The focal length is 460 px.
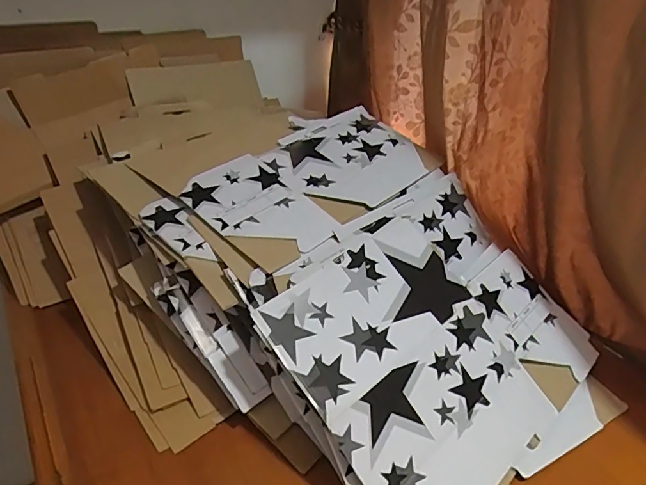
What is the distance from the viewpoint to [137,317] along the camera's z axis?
66.9 cm

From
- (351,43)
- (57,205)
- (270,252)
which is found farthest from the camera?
(351,43)

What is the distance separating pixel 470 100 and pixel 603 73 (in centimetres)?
19.2

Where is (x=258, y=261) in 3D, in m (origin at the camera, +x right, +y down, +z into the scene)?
(-0.079, 0.023, 0.568)

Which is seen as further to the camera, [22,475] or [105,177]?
[22,475]

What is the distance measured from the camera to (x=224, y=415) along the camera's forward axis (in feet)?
1.98

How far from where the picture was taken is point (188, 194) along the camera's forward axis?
62.6 cm

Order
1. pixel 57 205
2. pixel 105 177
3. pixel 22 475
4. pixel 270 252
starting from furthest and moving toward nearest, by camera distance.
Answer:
pixel 22 475
pixel 57 205
pixel 105 177
pixel 270 252

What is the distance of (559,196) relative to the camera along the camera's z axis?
732 mm

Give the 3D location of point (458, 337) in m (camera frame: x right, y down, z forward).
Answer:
(0.174, 0.122, 0.595)

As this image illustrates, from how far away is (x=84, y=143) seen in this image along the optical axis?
81.2 centimetres

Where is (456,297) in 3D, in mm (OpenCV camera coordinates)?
(178, 73, 619)

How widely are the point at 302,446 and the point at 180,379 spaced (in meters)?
0.19

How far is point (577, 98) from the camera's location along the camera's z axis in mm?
637

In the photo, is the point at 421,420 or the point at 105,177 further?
the point at 105,177

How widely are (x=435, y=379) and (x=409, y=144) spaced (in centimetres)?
41.9

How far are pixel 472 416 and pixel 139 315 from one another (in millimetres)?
468

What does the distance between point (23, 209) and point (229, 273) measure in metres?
0.45

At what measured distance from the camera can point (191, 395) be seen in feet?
2.02

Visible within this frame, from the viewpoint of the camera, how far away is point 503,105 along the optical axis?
767 millimetres

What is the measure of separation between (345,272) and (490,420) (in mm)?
251

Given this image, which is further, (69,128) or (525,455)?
(69,128)

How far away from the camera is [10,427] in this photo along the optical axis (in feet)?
3.53
